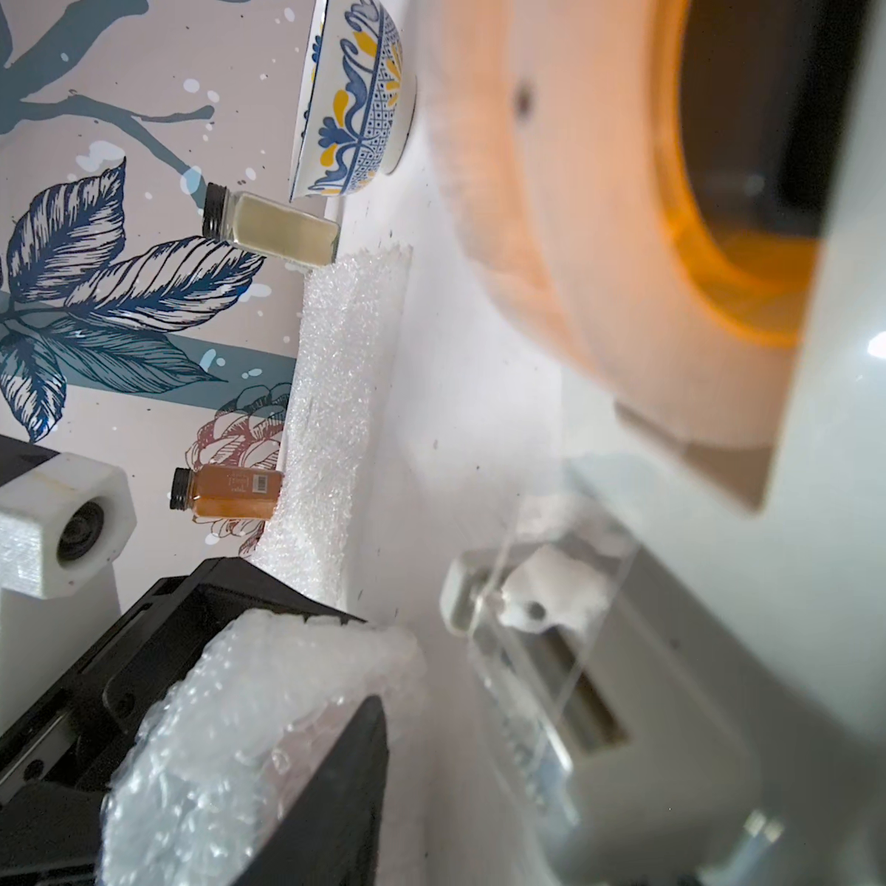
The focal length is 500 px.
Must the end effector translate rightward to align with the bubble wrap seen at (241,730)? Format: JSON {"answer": false}
